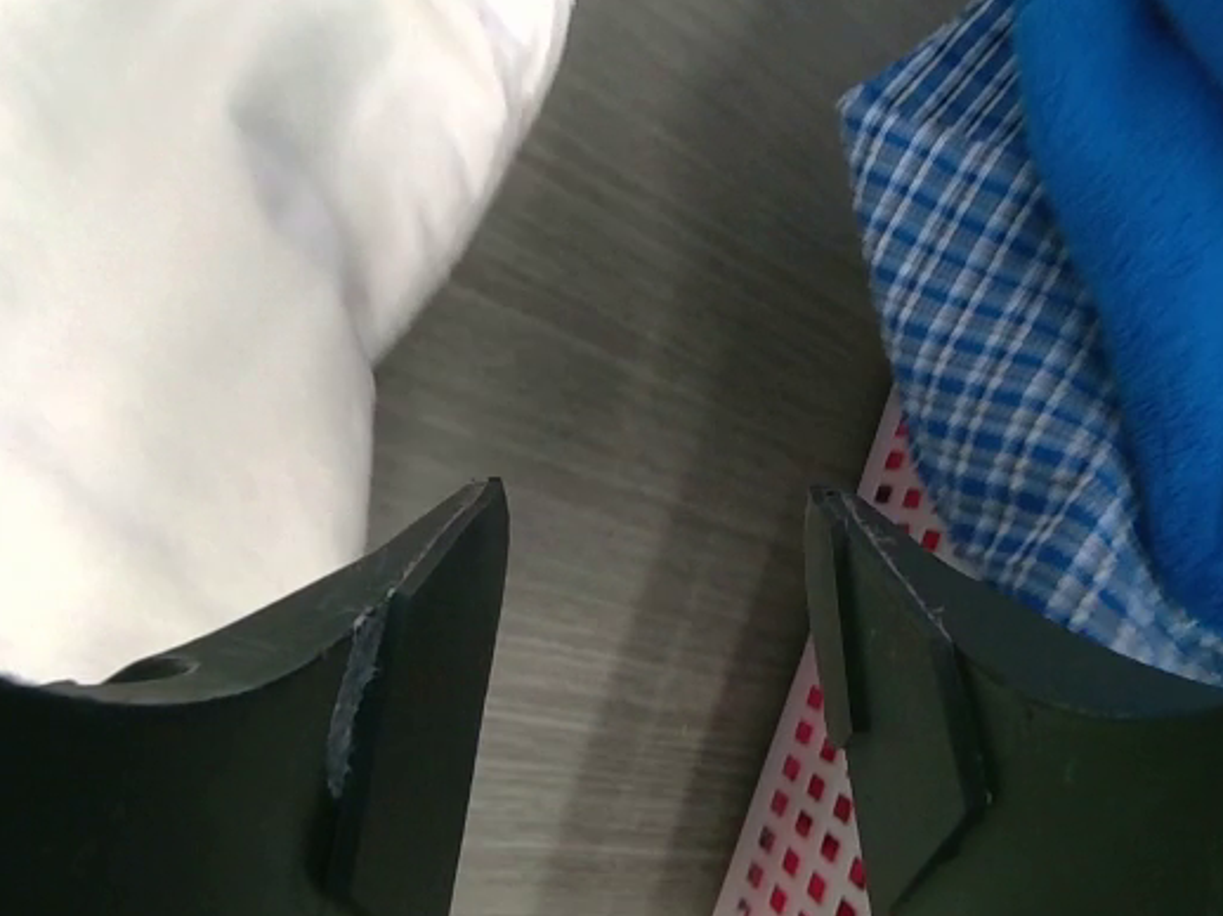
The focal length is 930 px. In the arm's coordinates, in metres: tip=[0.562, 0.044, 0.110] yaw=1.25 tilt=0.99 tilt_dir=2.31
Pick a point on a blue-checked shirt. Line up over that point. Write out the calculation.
Blue-checked shirt: pixel (990, 319)
Spot straight below the gripper: (445, 459)
Offset right in the image ≈ 0.047 m
Offset up in the image ≈ 0.031 m
Image right, in the arm's axes = (cos(yaw), sin(yaw)) = (cos(1.25), sin(1.25)) = (0.315, 0.949)
Image up, in the arm's axes = (-sin(yaw), cos(yaw)) = (-0.949, 0.315)
Move = offset right * image right + offset up * image up = 0.047 * (0.315, 0.949) + 0.031 * (-0.949, 0.315) = (-0.015, 0.054) m
Target = tip + move = (0.562, 0.044) + (-0.015, 0.054) = (0.547, 0.098) m
Distance to move = sqrt((-0.015)^2 + 0.054^2) = 0.056 m
Lined up already (within 0.02 m)? 0.056 >= 0.02, so no
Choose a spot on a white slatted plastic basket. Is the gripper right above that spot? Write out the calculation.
White slatted plastic basket: pixel (792, 910)
Spot straight below the gripper: (445, 459)
Offset right in the image ≈ 0.081 m
Offset up in the image ≈ -0.123 m
Image right, in the arm's axes = (cos(yaw), sin(yaw)) = (cos(1.25), sin(1.25)) = (0.315, 0.949)
Image up, in the arm's axes = (-sin(yaw), cos(yaw)) = (-0.949, 0.315)
Move = offset right * image right + offset up * image up = 0.081 * (0.315, 0.949) + (-0.123) * (-0.949, 0.315) = (0.142, 0.038) m
Target = tip + move = (0.562, 0.044) + (0.142, 0.038) = (0.704, 0.082) m
Distance to move = sqrt(0.142^2 + 0.038^2) = 0.147 m
Lined up (within 0.02 m)? 0.147 >= 0.02, so no
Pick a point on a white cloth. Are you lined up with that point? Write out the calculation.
White cloth: pixel (234, 72)
Spot straight below the gripper: (445, 459)
Offset right in the image ≈ -0.049 m
Offset up in the image ≈ 0.078 m
Image right, in the arm's axes = (cos(yaw), sin(yaw)) = (cos(1.25), sin(1.25)) = (0.315, 0.949)
Image up, in the arm's axes = (-sin(yaw), cos(yaw)) = (-0.949, 0.315)
Move = offset right * image right + offset up * image up = -0.049 * (0.315, 0.949) + 0.078 * (-0.949, 0.315) = (-0.089, -0.022) m
Target = tip + move = (0.562, 0.044) + (-0.089, -0.022) = (0.473, 0.022) m
Distance to move = sqrt((-0.089)^2 + (-0.022)^2) = 0.092 m
Lined up (within 0.02 m)? 0.092 >= 0.02, so no
